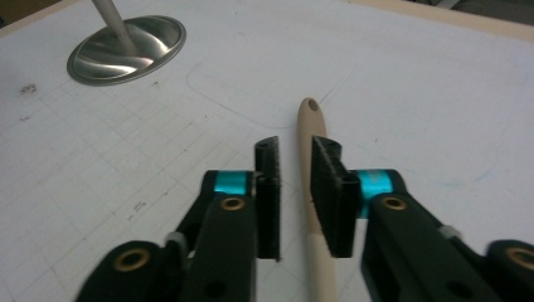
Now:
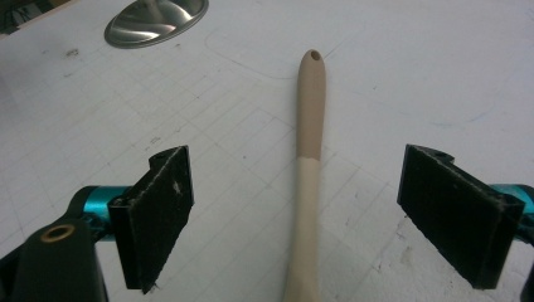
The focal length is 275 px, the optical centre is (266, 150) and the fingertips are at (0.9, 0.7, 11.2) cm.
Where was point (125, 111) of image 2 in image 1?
[99, 167]
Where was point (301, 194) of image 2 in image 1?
[315, 275]
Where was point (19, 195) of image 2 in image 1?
out of view
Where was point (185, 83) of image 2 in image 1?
[169, 132]
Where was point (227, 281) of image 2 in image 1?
out of view
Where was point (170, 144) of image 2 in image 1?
[159, 210]
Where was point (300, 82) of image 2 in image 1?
[300, 135]
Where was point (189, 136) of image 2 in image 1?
[180, 200]
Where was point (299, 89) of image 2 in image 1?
[299, 143]
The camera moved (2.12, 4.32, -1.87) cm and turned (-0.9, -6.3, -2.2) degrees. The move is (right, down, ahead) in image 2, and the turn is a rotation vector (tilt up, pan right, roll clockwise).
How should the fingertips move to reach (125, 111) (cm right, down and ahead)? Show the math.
Same point in image 1: (99, 167)
Lens distortion: small
Without the rotation = (99, 167) rotated by (0.9, 6.3, 2.2) degrees = (138, 156)
Shift in y = 156 - 111 = 45 px
Pixels from centre = 156 - 150 = 6 px
Depth = (focal length × move down - pixels from centre × move ahead) / shift = (275 × 4.32 - 6 × (-1.87)) / 45 = (1188 - (-11.22)) / 45 = 1199.22 / 45 = 26.6 cm
Right of the camera ≈ -13.8 cm
Down from the camera ≈ -3.8 cm
From the fingertips = (right, down, depth) - fingertips = (-13.8, -3.8, 26.6) - (0.9, 0.7, 11.2) = (-14.7, -4.5, 15.4) cm
Would closing now pinch that exact spot? no
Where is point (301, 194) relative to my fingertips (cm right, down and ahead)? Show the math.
Same point in image 1: (315, 275)
Lens distortion: small
Without the rotation = (315, 275) rotated by (0.9, 6.3, 2.2) degrees = (342, 275)
Shift in y = 275 - 194 = 81 px
Pixels from centre = 275 - 150 = 125 px
Depth = (focal length × move down - pixels from centre × move ahead) / shift = (275 × 4.32 - 125 × (-1.87)) / 81 = (1188 - (-233.75)) / 81 = 1421.75 / 81 = 17.6 cm
Right of the camera = (x - centre x) × depth / focal length = (301 - 266) × 17.6 / 275 = 2.2 cm
Down from the camera = (y - centre y) × depth / focal length = (194 - 150) × 17.6 / 275 = 2.8 cm
From the fingertips = (right, down, depth) - fingertips = (2.2, 2.8, 17.6) - (0.9, 0.7, 11.2) = (1.3, 2.1, 6.4) cm
Would closing now pinch that exact spot? no
